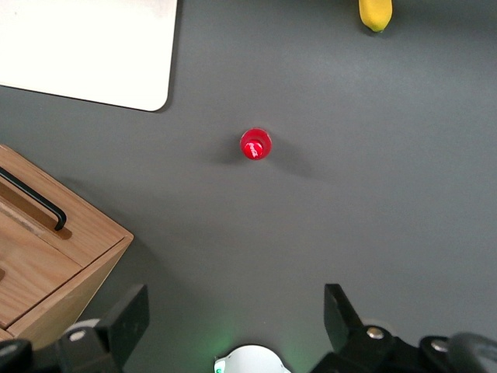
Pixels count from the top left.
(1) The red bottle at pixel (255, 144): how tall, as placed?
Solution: roughly 148 mm
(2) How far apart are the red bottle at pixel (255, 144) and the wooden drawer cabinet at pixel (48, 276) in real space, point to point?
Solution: roughly 368 mm
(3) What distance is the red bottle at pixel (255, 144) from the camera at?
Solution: roughly 461 mm
